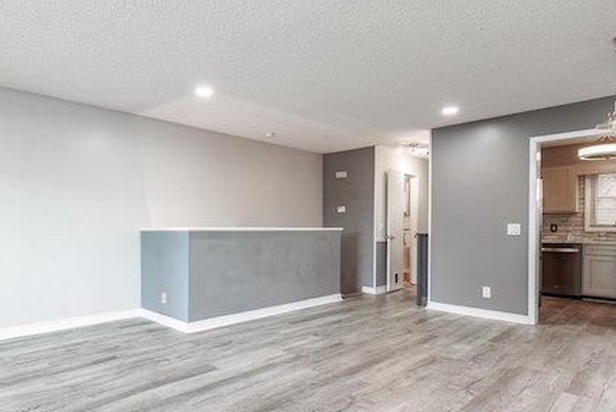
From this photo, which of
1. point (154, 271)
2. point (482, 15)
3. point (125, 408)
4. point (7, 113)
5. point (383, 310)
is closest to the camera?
point (125, 408)

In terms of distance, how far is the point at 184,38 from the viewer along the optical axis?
9.76ft

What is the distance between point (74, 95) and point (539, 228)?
5.56 meters

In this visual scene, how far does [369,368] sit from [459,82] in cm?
277

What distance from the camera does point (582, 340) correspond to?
4.27m

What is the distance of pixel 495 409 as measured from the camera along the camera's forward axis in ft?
8.40

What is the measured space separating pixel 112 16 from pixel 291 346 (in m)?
3.03

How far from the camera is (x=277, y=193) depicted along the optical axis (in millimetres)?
6767

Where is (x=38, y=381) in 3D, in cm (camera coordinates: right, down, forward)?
(-200, 130, 267)

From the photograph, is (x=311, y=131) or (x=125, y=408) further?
(x=311, y=131)

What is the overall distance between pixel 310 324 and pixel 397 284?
3.30 metres

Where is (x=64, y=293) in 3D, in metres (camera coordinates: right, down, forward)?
(-2.72, 0.97, 4.11)

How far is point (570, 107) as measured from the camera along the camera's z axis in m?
4.84

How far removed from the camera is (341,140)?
21.5 ft

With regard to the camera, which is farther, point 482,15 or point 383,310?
point 383,310

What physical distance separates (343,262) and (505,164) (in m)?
3.07

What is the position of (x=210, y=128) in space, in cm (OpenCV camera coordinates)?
(-142, -108, 568)

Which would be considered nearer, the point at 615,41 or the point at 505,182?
the point at 615,41

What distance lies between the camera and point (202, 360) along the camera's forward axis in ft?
10.6

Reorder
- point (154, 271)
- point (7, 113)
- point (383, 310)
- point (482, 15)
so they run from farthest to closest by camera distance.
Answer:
point (383, 310) > point (154, 271) > point (7, 113) > point (482, 15)

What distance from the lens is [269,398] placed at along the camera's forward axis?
101 inches

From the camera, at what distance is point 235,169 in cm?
609

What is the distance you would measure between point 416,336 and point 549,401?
1.58 m
